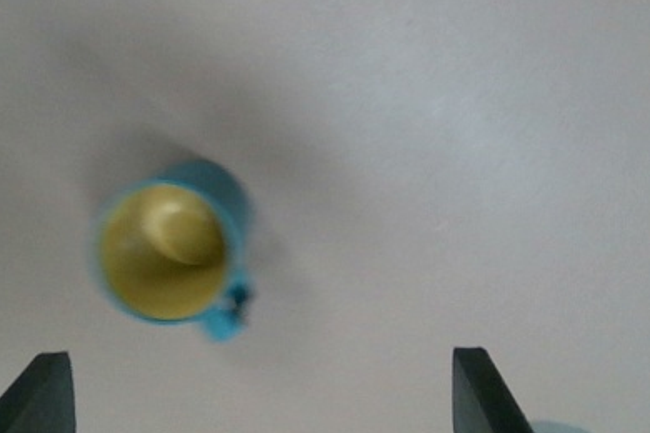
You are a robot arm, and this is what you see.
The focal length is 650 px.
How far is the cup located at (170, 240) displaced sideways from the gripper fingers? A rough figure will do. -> 8 cm left, roughly.
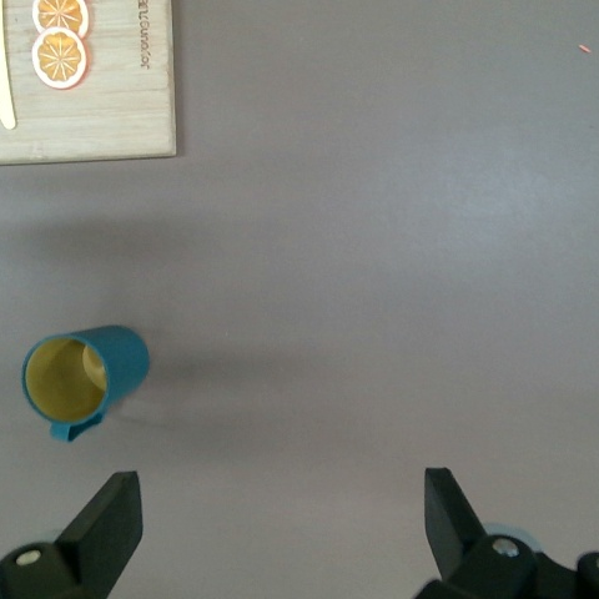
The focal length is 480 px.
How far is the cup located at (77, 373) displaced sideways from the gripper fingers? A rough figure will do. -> 23 cm left, roughly.
